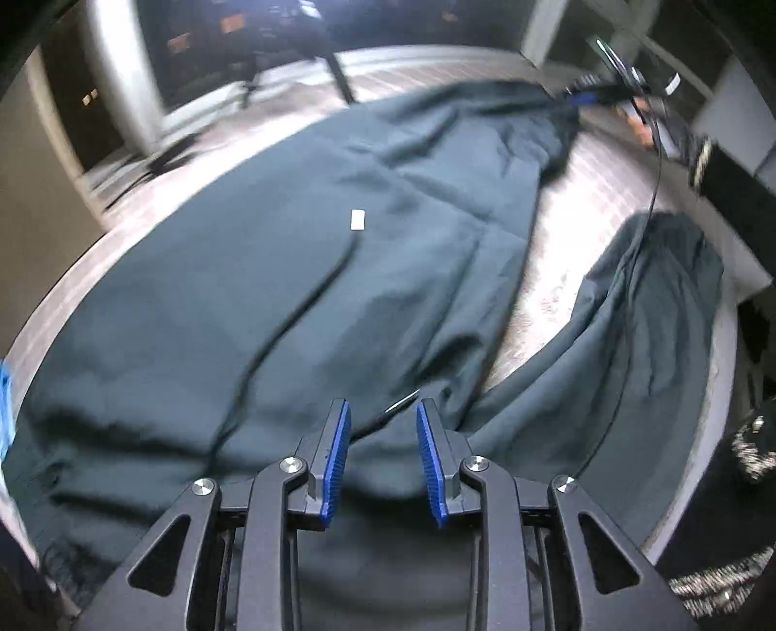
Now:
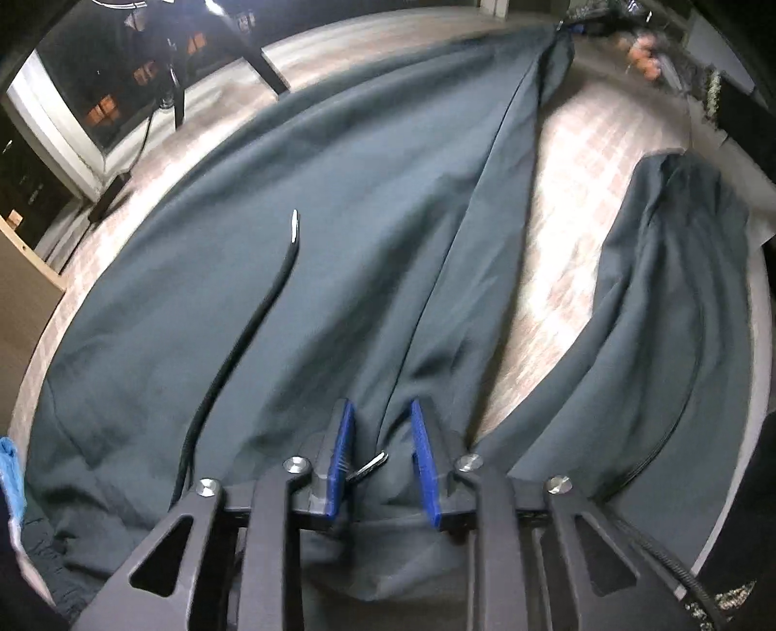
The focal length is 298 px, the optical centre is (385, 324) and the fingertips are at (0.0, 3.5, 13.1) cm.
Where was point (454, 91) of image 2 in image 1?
[488, 131]
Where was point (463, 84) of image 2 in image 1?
[496, 126]
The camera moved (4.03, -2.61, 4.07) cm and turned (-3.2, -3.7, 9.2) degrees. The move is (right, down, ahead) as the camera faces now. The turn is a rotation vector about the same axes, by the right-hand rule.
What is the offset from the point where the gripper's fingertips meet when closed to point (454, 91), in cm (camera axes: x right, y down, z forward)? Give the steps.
Same point in image 1: (488, 131)
Lens distortion: too large to triangulate
Depth ≈ 19.6 cm
Right of the camera ≈ 6.1 cm
Down from the camera ≈ -20.3 cm
Offset = (right, down, depth) - fingertips = (6.1, -20.3, 19.6) - (0.0, 3.5, 13.1) = (6.1, -23.8, 6.5) cm
Between the fingers? no
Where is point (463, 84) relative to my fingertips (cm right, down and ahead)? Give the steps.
Same point in image 1: (496, 126)
Lens distortion: too large to triangulate
Depth ≈ 19.6 cm
Right of the camera ≈ 7.1 cm
Down from the camera ≈ -21.5 cm
Offset = (right, down, depth) - fingertips = (7.1, -21.5, 19.6) - (0.0, 3.5, 13.1) = (7.1, -25.0, 6.5) cm
Between the fingers? no
